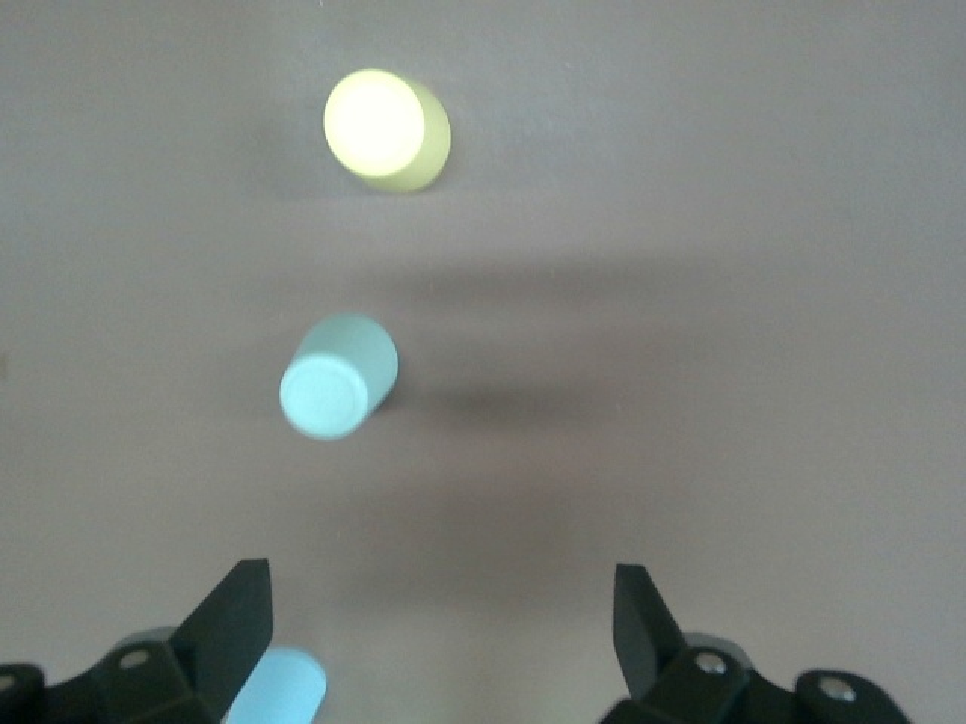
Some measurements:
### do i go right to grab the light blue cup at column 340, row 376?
no

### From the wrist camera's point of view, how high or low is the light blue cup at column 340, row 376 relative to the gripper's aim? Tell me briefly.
Looks like 2.9 cm up.

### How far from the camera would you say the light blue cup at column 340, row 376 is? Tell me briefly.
It's roughly 36.0 cm from the lens.

